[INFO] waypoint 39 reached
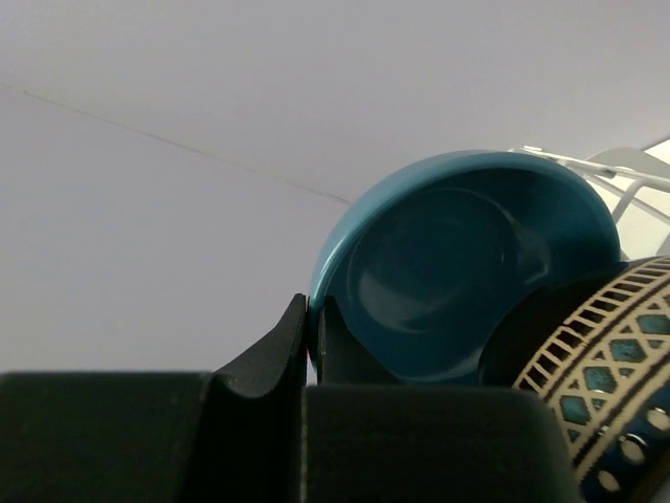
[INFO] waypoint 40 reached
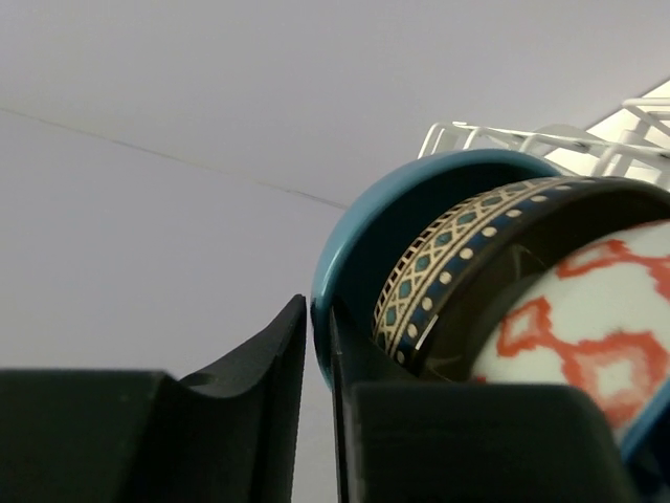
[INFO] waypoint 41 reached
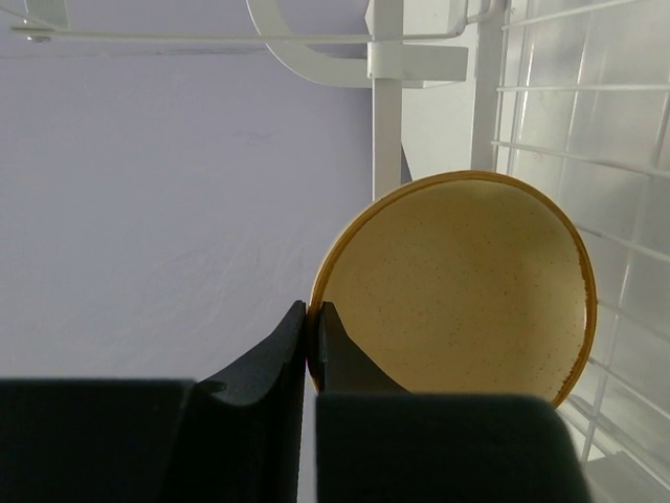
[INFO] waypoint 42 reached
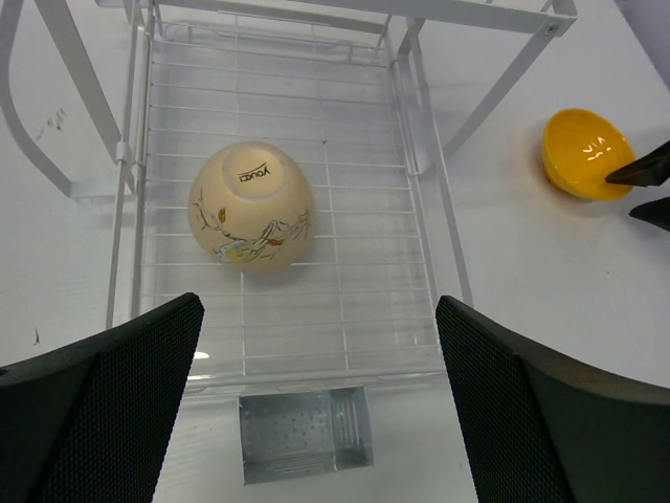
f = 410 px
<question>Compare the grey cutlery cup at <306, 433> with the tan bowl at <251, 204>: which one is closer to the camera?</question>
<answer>the tan bowl</answer>
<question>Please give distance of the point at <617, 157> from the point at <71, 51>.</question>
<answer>582 millimetres</answer>
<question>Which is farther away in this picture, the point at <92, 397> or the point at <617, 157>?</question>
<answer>the point at <617, 157></answer>
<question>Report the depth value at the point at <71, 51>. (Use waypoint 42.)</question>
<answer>226 millimetres</answer>
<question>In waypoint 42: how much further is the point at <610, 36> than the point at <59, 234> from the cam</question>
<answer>290 millimetres</answer>
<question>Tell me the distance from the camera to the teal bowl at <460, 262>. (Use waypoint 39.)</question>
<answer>179 millimetres</answer>
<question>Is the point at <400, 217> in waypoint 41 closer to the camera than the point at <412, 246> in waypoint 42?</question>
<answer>yes</answer>
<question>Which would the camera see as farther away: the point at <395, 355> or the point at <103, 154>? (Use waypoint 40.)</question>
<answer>the point at <103, 154></answer>
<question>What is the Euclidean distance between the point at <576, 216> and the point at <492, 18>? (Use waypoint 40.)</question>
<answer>317 millimetres</answer>
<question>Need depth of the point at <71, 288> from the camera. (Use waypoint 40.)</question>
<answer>436 millimetres</answer>
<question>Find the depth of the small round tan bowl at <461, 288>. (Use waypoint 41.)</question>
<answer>161 millimetres</answer>
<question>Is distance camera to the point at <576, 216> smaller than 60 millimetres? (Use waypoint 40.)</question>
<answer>no</answer>
